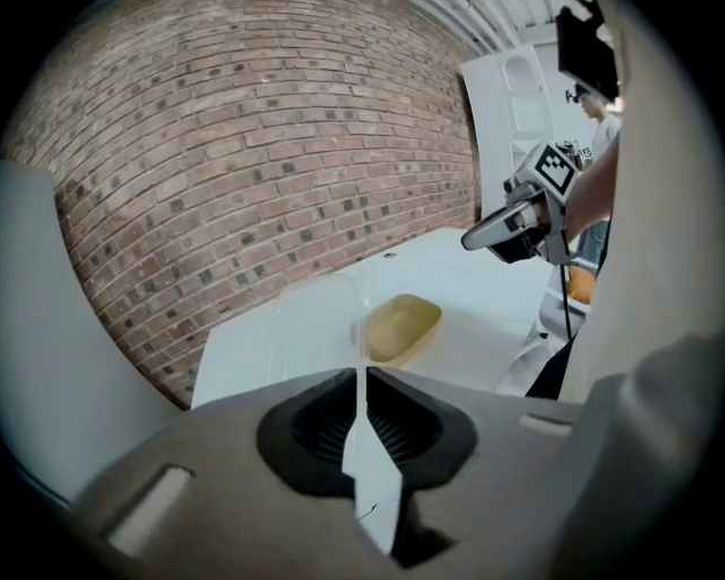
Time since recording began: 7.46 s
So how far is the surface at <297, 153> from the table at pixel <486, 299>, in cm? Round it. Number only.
71
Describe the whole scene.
A gripper reaches over a white table beside a brick wall, with a yellow container and a thin clear plastic piece in front of it. On the right, an arm extends towards a second gripper-like device that carries a black-and-white square marker. A person stands in the background at the far right.
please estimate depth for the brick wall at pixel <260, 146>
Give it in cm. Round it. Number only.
39
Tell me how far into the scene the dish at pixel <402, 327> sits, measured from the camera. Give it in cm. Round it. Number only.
35
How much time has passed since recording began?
7.46 s have passed since recording began.
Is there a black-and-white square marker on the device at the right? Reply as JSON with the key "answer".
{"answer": "yes"}
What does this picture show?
It shows a wide-angle view from a gripper over a white table with a yellow container on it, next to a brick wall.
